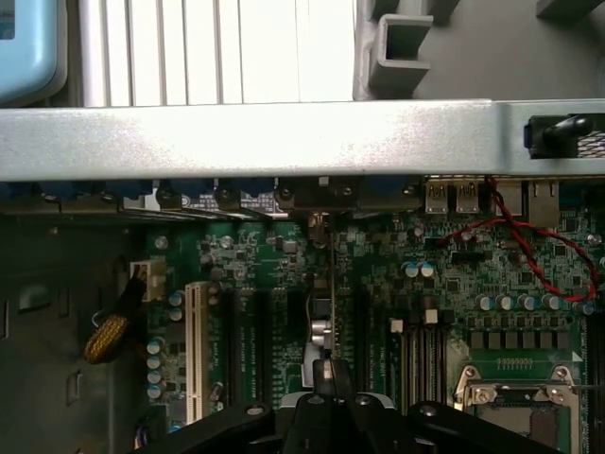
How far is it from the spot at (360,279) over to the spot at (390,140)? Give it in inches.

6.3 in

How far is it from the spot at (258,55) over to the spot at (55,222)? Give it in inches.

6.6 in

How far is it from the spot at (465,403) over to the spot at (72,369)? Give it in inches.

8.1 in

Identify the one closer to the camera: the spot at (258,55) or the spot at (465,403).

The spot at (465,403)

Which of the spot at (55,222) and the spot at (390,140) is at the front, depth-wise?

The spot at (390,140)

